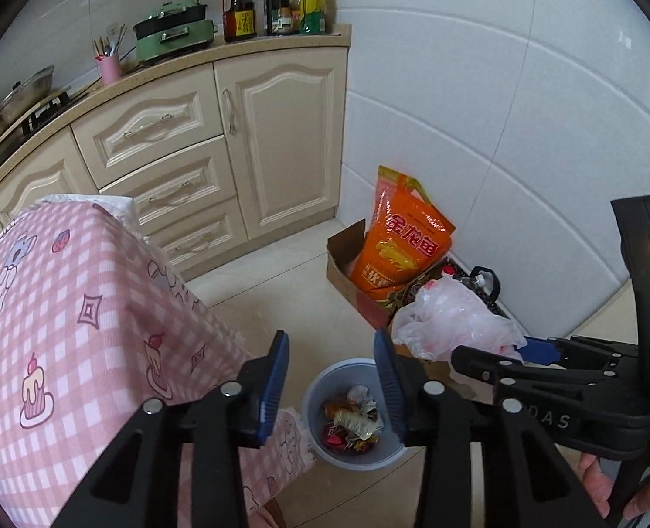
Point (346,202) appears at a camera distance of 108.9cm.
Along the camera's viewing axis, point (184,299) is 31.8cm out.
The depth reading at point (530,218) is 44.2cm.
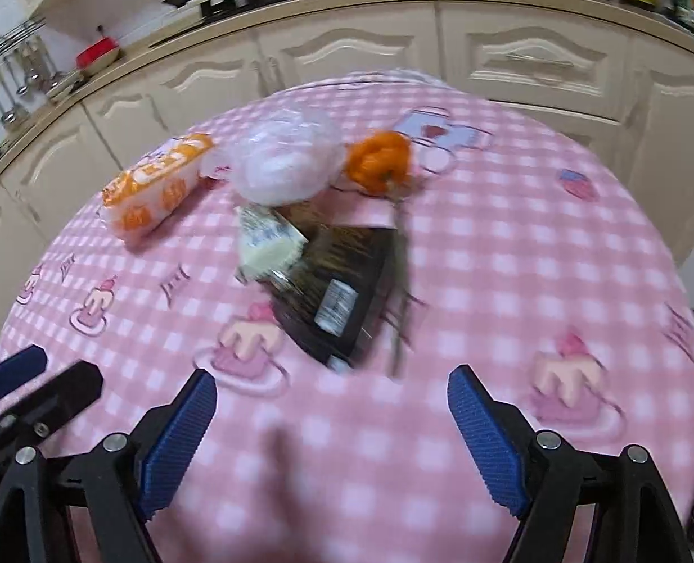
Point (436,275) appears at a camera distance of 17.1cm.
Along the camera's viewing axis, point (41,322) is 21.4cm out.
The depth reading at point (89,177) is 98.7cm.
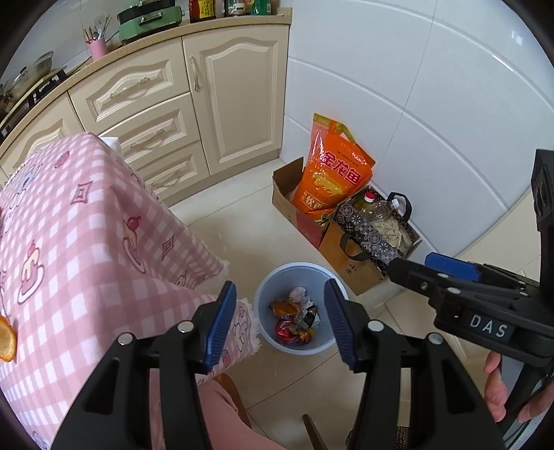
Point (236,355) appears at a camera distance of 25.3cm.
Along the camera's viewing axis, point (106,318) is 7.3cm out.
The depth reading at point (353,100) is 56.7cm.
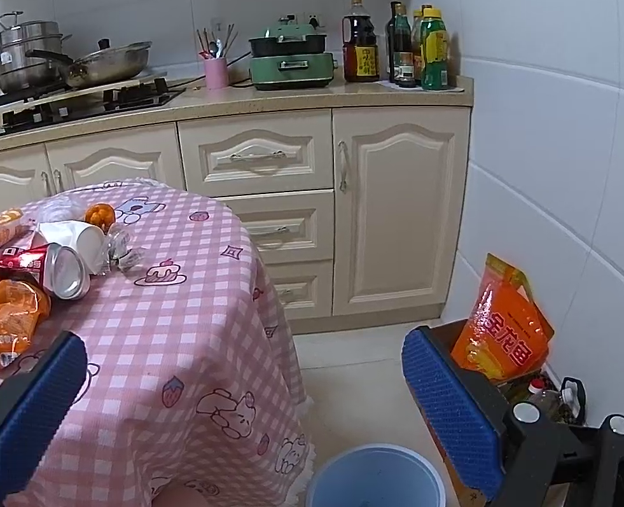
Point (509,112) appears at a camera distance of 83.5cm.
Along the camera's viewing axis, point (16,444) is 5.9cm out.
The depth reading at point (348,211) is 112.1cm.
